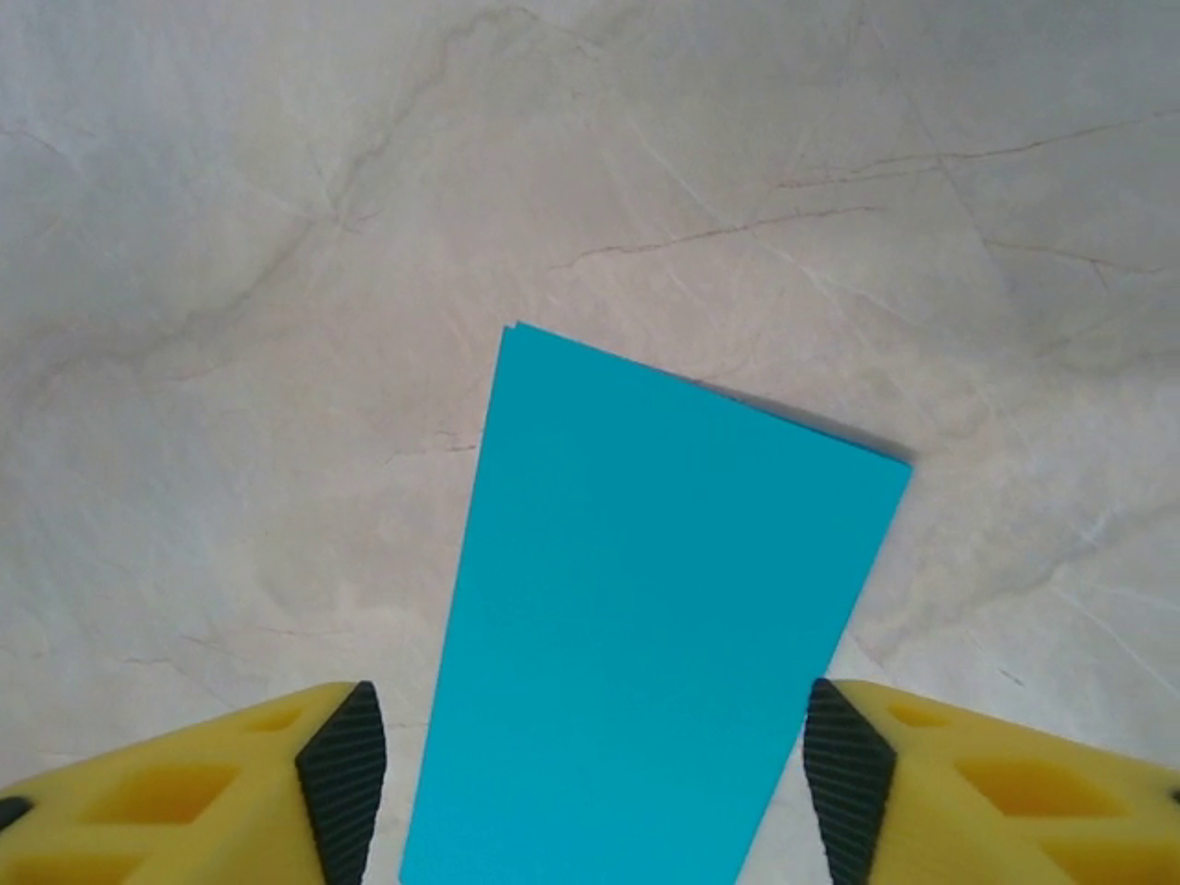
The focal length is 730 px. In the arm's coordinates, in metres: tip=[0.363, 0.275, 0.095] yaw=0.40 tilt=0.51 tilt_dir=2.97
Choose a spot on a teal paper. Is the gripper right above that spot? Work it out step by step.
Teal paper: pixel (670, 544)
Going straight down, the gripper lands at: (743, 535)
Offset right in the picture: about -0.018 m
Offset up in the picture: about -0.004 m
Picture right, in the arm's axes = (cos(yaw), sin(yaw)) = (cos(0.40), sin(0.40)) = (0.921, 0.389)
Picture up, in the arm's axes = (-sin(yaw), cos(yaw)) = (-0.389, 0.921)
Move = offset right * picture right + offset up * picture up = -0.018 * (0.921, 0.389) + (-0.004) * (-0.389, 0.921) = (-0.015, -0.011) m
New position = tip + move = (0.363, 0.275) + (-0.015, -0.011) = (0.348, 0.264) m
Distance to move = sqrt((-0.015)^2 + (-0.011)^2) = 0.019 m
Lined up (within 0.02 m)? 0.019 < 0.02, so yes
